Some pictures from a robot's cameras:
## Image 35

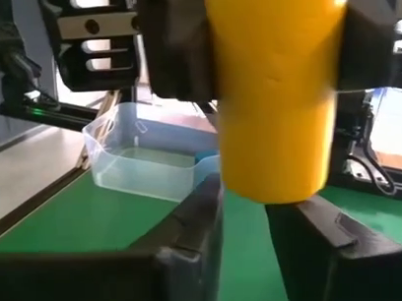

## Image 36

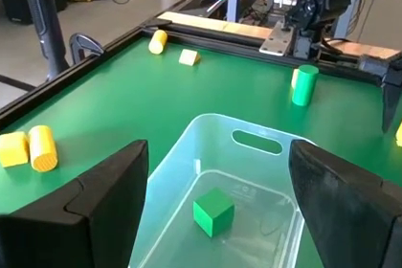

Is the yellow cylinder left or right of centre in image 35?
Right.
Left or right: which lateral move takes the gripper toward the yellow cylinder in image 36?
Left.
